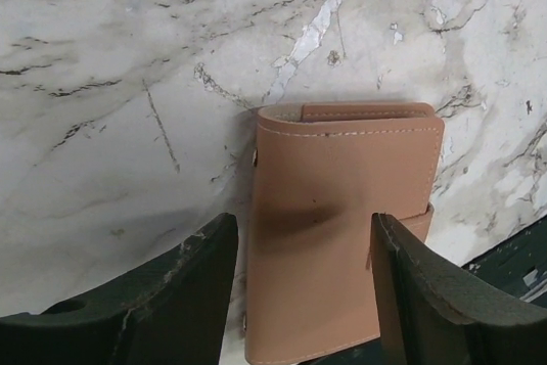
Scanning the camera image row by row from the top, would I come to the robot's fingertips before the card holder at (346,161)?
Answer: No.
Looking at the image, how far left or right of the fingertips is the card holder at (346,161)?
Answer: It's 1.4 cm right.
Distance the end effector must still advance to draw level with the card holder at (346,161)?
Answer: Roughly 1.9 cm ahead of the tips.
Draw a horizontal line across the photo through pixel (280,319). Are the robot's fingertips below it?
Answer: No.
